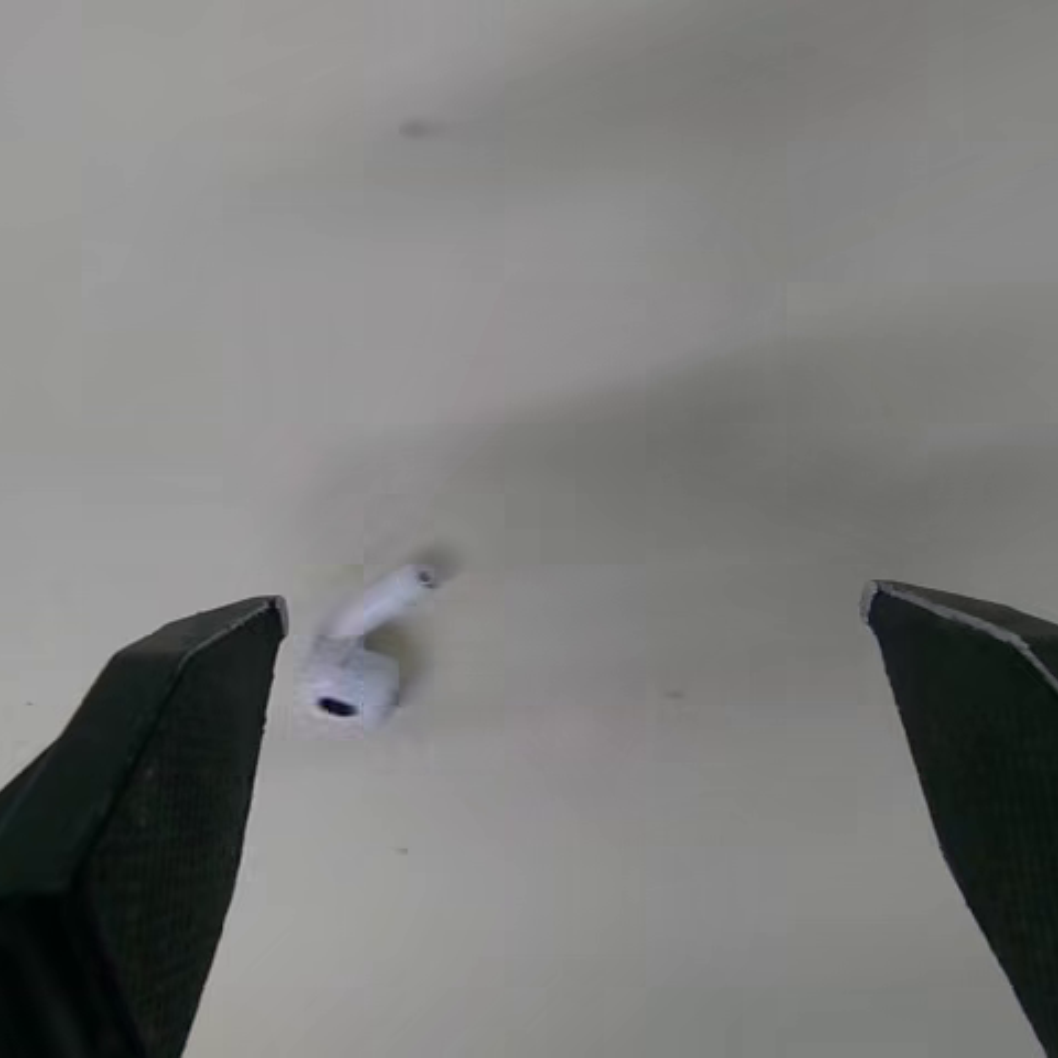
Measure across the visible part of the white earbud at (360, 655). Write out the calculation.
Physical size ≈ 2.6 cm
Endpoints: (339, 719), (386, 579)
Size in the image = √((386 - 339)² + (719 - 579)²) = 148 px
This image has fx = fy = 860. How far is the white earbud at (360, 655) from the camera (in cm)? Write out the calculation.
Distance = focal length · physical size / size in the image = 860 · 2.6 / 148 = 15.1 cm
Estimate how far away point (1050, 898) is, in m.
0.069
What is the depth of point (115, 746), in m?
0.065
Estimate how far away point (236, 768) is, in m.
0.087
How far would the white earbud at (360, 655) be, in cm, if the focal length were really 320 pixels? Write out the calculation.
Distance = focal length · physical size / size in the image = 320 · 2.6 / 148 = 5.6 cm
